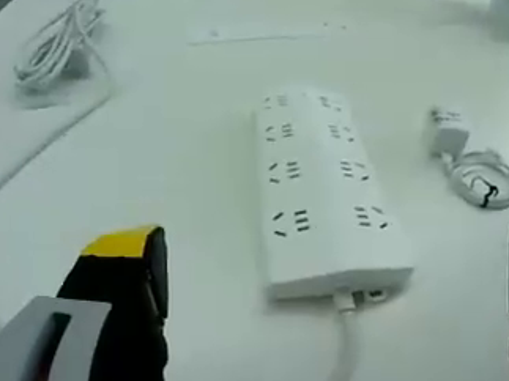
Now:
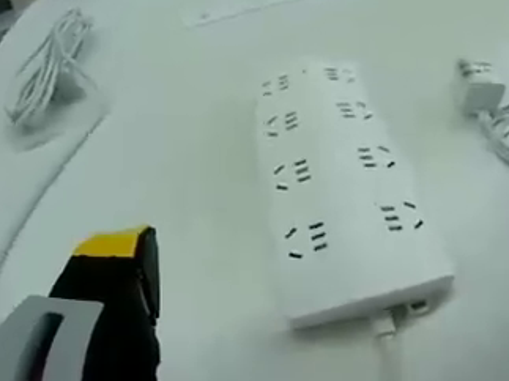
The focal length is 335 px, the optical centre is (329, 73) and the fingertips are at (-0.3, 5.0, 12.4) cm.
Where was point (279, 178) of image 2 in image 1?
[273, 173]
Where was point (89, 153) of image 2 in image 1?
[91, 127]
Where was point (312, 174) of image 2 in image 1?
[301, 173]
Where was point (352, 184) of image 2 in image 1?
[332, 187]
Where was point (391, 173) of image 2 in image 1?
[365, 184]
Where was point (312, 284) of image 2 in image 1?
[293, 256]
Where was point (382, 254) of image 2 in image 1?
[353, 241]
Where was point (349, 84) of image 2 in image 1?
[337, 112]
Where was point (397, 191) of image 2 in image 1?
[368, 198]
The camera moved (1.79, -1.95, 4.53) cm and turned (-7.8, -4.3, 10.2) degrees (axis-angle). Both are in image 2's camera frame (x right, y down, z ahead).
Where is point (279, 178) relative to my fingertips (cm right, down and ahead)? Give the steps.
In image 1: (273, 173)
Lens distortion: small
With the camera's turn undone = (273, 173) rotated by (7.8, 4.3, -10.2) degrees = (314, 130)
Disparity in y = 130 - 178 = -48 px
Pixels from centre = 130 - 73 = 57 px
Depth = (focal length * move down - pixels from centre * move ahead) / disparity = (335 * (-1.95) - 57 * 4.53) / (-48) = (-653.25 - 258.21) / (-48) = -911.46 / (-48) = 19.0 cm
Right of the camera: about -3.0 cm
Down from the camera: about 6.2 cm
Offset = (right, down, depth) - fingertips = (-3.0, 6.2, 19.0) - (-0.3, 5.0, 12.4) = (-2.7, 1.2, 6.6) cm
Would closing now pinch that exact spot? no
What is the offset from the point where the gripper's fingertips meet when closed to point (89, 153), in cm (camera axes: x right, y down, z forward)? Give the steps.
In image 1: (91, 127)
Lens distortion: too large to triangulate
Depth by eye: about 23.6 cm
Right of the camera: about -21.5 cm
Down from the camera: about 7.1 cm
Offset = (right, down, depth) - fingertips = (-21.5, 7.1, 23.6) - (-0.3, 5.0, 12.4) = (-21.2, 2.1, 11.2) cm
Would closing now pinch that exact spot? no
